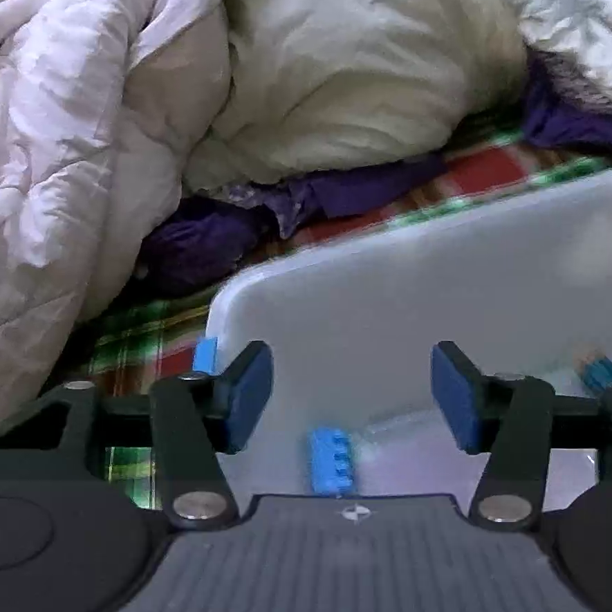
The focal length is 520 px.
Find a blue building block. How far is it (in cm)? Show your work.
Position in the image: (332, 458)
Opposite edges: (308, 465), (354, 459)
Size in pixels = sqrt((354 - 308)**2 + (465 - 459)**2) = 46 px
True size ~ 2.8 cm
Distance = focal length * true size / size in pixels = 520 * 2.8 / 46 = 31.7 cm
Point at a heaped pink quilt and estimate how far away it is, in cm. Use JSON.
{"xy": [6, 105], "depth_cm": 36.3}
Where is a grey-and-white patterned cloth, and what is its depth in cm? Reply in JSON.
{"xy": [573, 1], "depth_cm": 47.8}
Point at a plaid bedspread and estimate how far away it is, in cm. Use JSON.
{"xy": [144, 333], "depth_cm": 46.6}
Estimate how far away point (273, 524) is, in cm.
5.8
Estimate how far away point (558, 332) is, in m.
0.311
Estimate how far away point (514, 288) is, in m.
0.291
